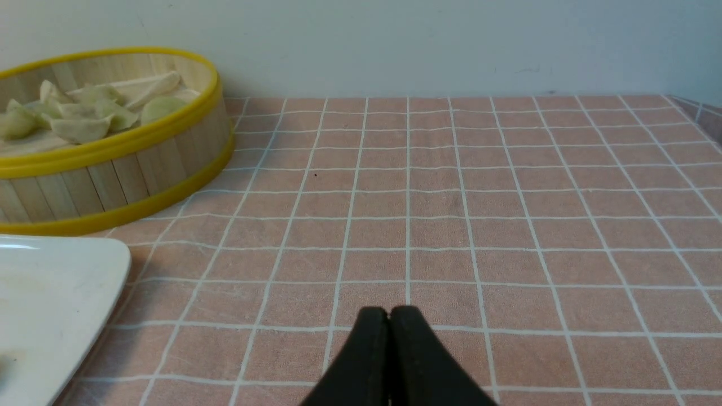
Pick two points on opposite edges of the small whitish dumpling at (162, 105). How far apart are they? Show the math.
True span ≈ 4.1 cm
Endpoints: (140, 116), (178, 98)
Span in pixels = √((178 - 140)² + (116 - 98)²) = 42 px
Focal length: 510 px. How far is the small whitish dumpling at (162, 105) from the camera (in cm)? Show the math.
Distance = focal length · true span / span in pixels = 510 · 4.1 / 42 = 49.8 cm
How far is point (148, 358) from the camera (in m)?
0.307
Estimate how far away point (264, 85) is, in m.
0.616
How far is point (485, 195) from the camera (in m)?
0.432
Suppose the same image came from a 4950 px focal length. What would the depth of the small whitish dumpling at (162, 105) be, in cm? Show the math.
Distance = focal length · true span / span in pixels = 4950 · 4.1 / 42 = 483.2 cm
